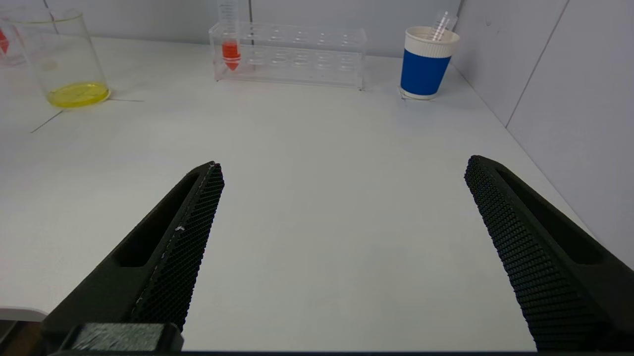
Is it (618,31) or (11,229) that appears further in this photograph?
(618,31)

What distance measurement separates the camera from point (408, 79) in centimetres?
49.1

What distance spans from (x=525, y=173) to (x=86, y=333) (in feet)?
1.377

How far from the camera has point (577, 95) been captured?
0.328 meters

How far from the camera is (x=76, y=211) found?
283 mm

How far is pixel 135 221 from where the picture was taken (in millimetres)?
278

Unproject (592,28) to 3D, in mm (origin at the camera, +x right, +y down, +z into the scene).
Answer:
(266, -150, 313)

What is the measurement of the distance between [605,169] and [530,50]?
19.2 centimetres

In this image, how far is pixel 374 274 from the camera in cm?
25.1

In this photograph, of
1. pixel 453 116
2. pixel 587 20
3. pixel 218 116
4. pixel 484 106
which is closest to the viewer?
pixel 587 20

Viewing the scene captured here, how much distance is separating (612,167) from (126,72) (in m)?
0.645

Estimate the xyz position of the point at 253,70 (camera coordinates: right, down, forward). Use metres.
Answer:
(-0.107, -0.182, 0.526)

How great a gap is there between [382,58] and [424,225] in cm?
45.6

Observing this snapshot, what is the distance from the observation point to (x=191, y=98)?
0.463 metres

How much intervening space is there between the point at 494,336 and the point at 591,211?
18.3 cm

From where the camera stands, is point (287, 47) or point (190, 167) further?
point (287, 47)

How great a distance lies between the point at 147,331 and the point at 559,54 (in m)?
0.451

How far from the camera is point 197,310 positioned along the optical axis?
0.719 ft

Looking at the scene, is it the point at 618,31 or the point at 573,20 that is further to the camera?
the point at 573,20

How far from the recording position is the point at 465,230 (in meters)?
0.292

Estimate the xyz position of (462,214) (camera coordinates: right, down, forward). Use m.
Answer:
(0.138, 0.031, 0.309)

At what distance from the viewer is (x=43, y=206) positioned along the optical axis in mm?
285

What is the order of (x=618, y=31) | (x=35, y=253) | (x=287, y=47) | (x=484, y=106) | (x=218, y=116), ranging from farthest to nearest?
(x=287, y=47), (x=484, y=106), (x=218, y=116), (x=618, y=31), (x=35, y=253)
